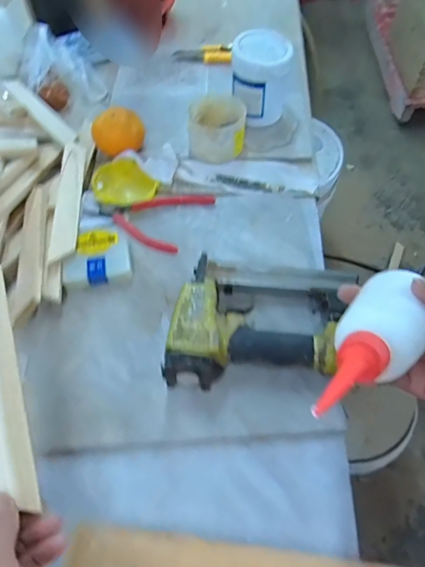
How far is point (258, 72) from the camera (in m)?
0.54
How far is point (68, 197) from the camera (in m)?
0.49
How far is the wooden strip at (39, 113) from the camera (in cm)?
58.1
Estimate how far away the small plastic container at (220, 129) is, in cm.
56.4
